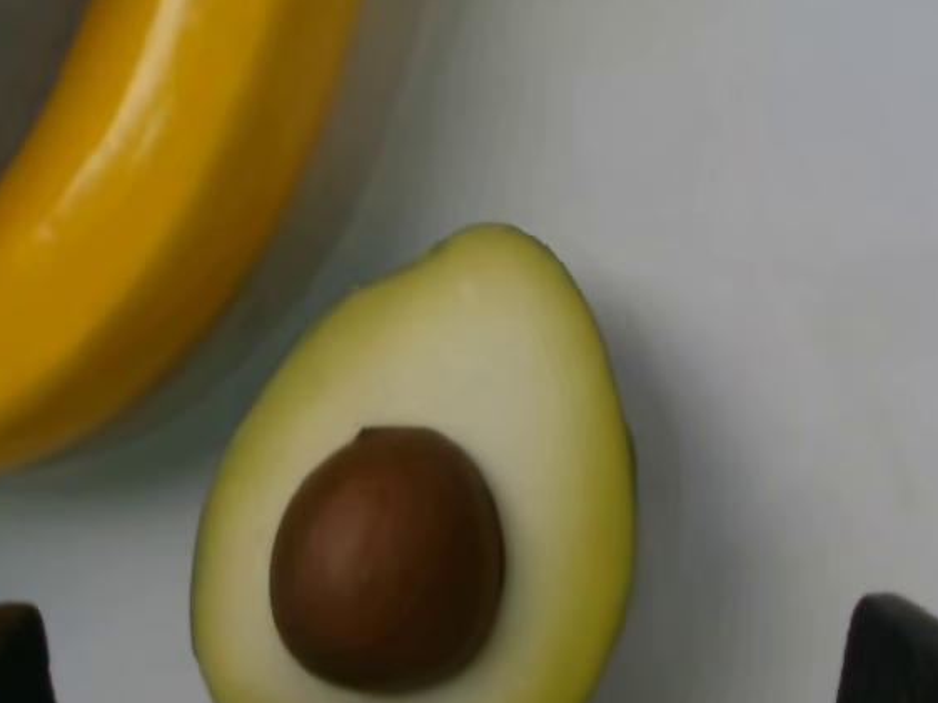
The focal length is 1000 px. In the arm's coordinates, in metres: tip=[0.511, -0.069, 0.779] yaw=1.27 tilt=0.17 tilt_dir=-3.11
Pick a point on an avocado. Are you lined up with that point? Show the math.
Avocado: pixel (419, 530)
Going straight down, the gripper lands at: (448, 604)
Error right in the image: about -0.004 m
Error up in the image: about 0.008 m
Image right, in the arm's axes = (cos(yaw), sin(yaw)) = (cos(1.27), sin(1.27)) = (0.296, 0.955)
Image up, in the arm's axes = (-sin(yaw), cos(yaw)) = (-0.955, 0.296)
Move = error right * image right + error up * image up = -0.004 * (0.296, 0.955) + 0.008 * (-0.955, 0.296) = (-0.009, -0.001) m
Goal = tip + move = (0.511, -0.069) + (-0.009, -0.001) = (0.502, -0.070) m
Length of the move = sqrt((-0.009)^2 + (-0.001)^2) = 0.009 m
Lined up (within 0.02 m)? 0.009 < 0.02, so yes
